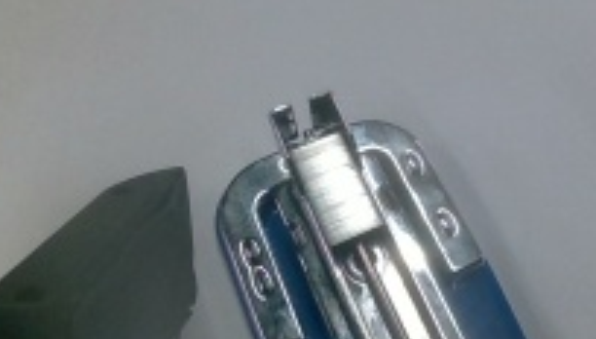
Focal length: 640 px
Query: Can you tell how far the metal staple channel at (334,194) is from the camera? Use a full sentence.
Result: The estimated depth of the metal staple channel at (334,194) from the camera is 13.5 centimetres.
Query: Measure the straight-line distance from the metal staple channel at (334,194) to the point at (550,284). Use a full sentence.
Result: The actual distance between the metal staple channel at (334,194) and the point at (550,284) is close to 6.3 centimetres.
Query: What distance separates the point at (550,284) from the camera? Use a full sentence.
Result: The point at (550,284) is at a depth of 15.2 centimetres.
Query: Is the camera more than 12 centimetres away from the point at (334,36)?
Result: Yes.
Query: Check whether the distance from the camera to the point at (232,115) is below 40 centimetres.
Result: Yes.
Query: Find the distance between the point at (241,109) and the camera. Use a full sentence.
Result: In this image, the depth of the point at (241,109) is roughly 18.8 centimetres.
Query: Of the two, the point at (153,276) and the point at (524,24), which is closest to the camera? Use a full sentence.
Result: Between the point at (153,276) and the point at (524,24), the one closer to the camera is the point at (153,276).
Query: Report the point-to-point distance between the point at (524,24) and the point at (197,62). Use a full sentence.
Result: A string stretched from the point at (524,24) to the point at (197,62) would measure 10.1 centimetres.
